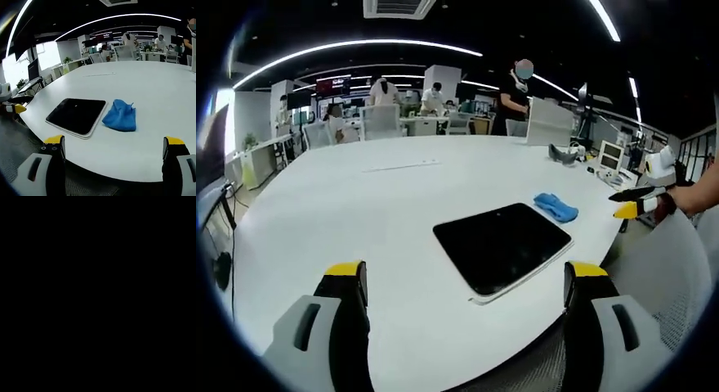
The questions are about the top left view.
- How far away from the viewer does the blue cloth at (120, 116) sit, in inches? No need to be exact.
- The blue cloth at (120, 116) sits about 9 in away.
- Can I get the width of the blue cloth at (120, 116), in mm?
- Maybe 80 mm.
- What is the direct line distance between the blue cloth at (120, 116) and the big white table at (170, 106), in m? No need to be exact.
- It's about 0.19 m.
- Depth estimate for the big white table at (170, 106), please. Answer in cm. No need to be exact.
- Looks like 25 cm.
